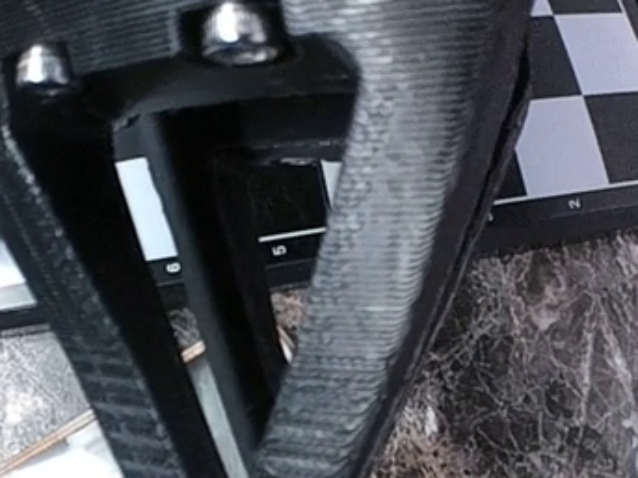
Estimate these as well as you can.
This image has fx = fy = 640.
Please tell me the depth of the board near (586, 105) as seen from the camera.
0.205 metres.
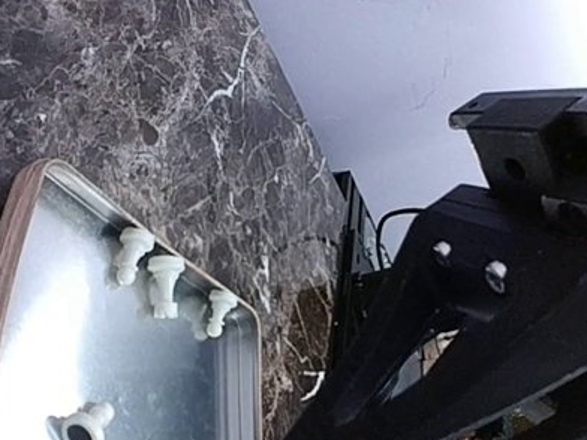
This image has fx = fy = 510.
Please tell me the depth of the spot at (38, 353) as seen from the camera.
0.164 metres.
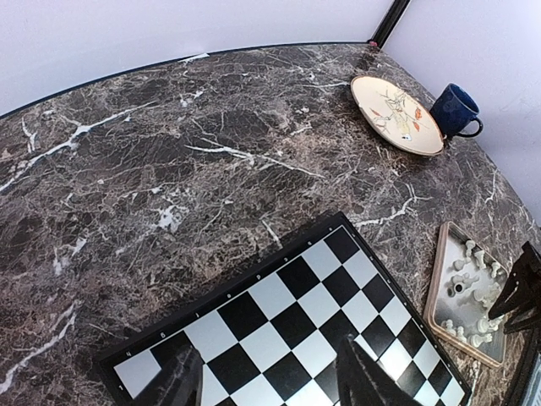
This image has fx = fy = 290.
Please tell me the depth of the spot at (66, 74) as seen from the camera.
0.316 metres.
